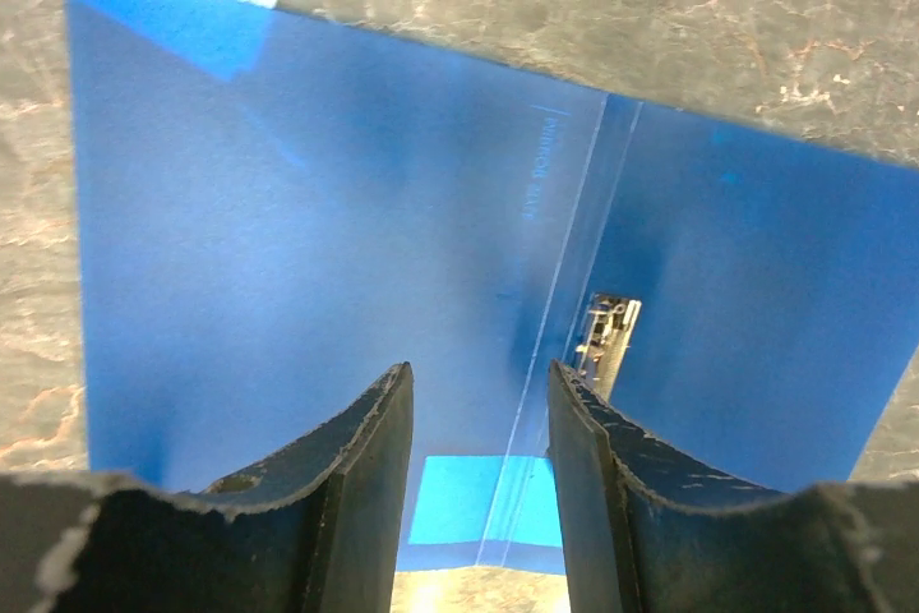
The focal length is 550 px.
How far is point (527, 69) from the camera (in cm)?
26.7
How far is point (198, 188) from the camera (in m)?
0.263
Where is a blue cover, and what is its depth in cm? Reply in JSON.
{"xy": [372, 201], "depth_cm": 28.0}
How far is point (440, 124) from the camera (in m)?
0.271
